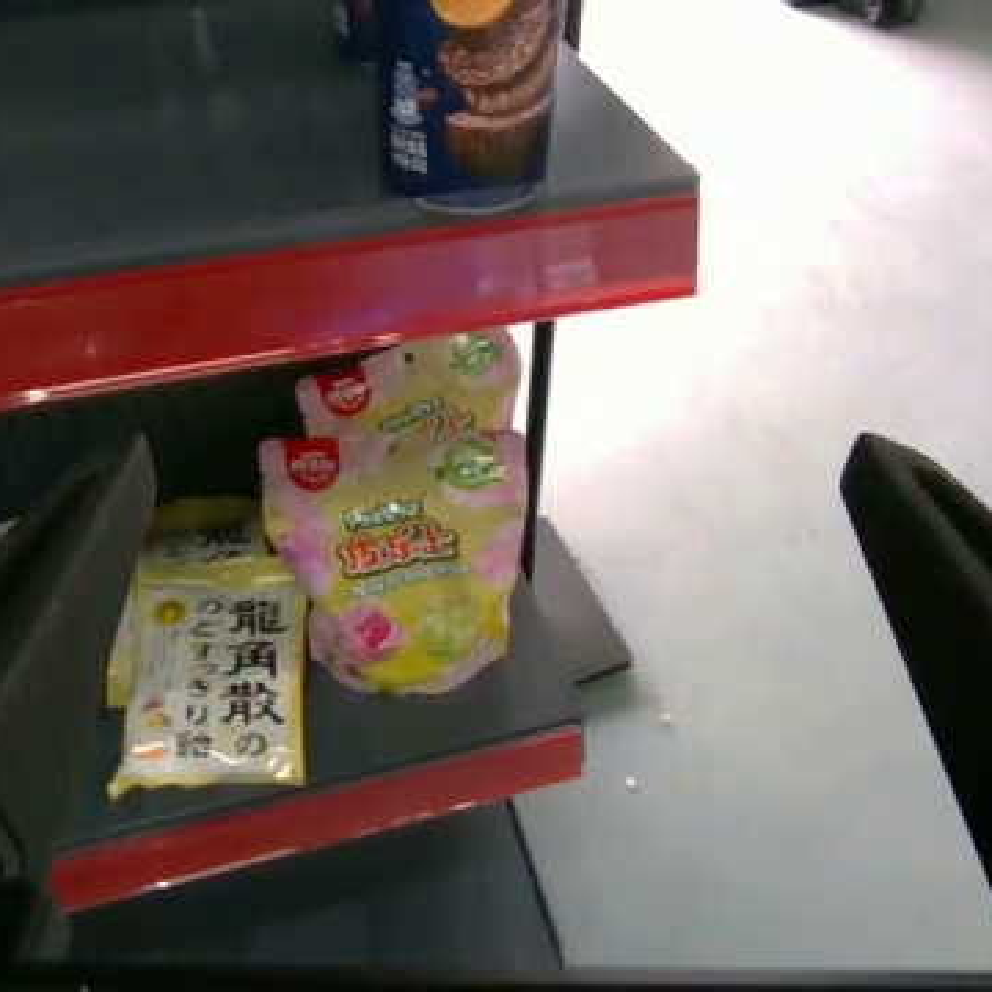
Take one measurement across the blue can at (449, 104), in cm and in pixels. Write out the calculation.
True span ~ 6.1 cm
Opposite edges: (381, 104), (552, 104)
Span in the image = 552 - 381 = 171 px
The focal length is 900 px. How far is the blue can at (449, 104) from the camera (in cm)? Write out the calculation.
Depth = focal length * true span / span in the image = 900 * 6.1 / 171 = 32.1 cm
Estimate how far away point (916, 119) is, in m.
2.355
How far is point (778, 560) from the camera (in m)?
1.410
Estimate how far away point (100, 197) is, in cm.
34.9
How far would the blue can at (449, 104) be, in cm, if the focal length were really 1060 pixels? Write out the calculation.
Depth = focal length * true span / span in the image = 1060 * 6.1 / 171 = 37.8 cm
